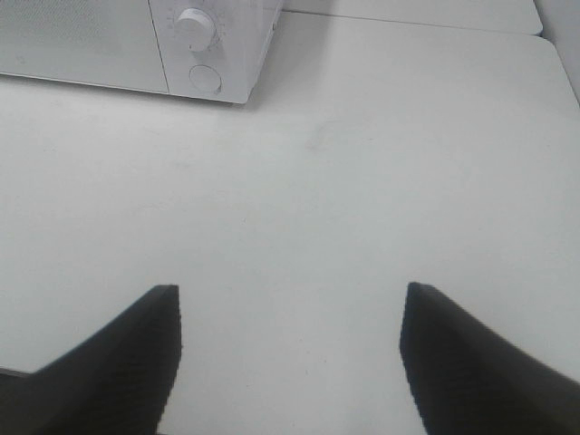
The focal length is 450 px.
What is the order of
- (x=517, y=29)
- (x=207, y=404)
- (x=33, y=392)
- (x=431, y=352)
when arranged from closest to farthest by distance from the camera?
(x=33, y=392)
(x=431, y=352)
(x=207, y=404)
(x=517, y=29)

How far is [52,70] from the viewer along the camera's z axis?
522mm

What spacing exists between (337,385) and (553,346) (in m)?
0.170

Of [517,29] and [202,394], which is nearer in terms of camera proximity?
[202,394]

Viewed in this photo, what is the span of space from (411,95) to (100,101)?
1.245 feet

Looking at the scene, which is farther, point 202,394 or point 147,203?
point 147,203

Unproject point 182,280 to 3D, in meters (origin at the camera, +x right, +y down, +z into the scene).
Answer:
(-0.091, 0.069, 0.384)

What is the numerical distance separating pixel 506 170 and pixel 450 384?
1.444 ft

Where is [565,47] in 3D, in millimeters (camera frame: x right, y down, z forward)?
(375, -206, 620)

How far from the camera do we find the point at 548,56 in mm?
633

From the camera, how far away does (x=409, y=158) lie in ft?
1.611

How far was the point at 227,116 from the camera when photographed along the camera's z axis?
1.750 feet

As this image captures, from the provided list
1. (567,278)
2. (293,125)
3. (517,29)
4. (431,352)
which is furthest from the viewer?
(517,29)

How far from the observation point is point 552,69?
61.1 cm

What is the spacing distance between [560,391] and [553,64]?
0.668m

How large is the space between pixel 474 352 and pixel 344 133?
445mm

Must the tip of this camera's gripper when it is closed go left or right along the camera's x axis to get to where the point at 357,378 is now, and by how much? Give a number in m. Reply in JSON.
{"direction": "right", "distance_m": 0.049}

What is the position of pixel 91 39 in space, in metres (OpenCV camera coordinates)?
(-0.209, -0.168, 0.480)

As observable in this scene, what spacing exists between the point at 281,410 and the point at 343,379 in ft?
0.162

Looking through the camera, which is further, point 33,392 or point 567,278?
point 567,278

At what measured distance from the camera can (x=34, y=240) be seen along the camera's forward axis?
41.4 centimetres

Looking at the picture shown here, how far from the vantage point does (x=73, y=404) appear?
0.217 ft

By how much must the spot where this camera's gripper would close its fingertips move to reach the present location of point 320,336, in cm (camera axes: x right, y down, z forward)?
(2.3, 7.6, 23.2)

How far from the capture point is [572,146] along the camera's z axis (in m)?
0.508

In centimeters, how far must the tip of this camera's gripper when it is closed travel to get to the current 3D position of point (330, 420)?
22.7

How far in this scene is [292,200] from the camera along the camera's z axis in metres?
0.447

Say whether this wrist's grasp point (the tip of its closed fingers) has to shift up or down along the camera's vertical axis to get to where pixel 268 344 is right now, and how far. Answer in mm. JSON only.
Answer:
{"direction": "down", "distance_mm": 80}
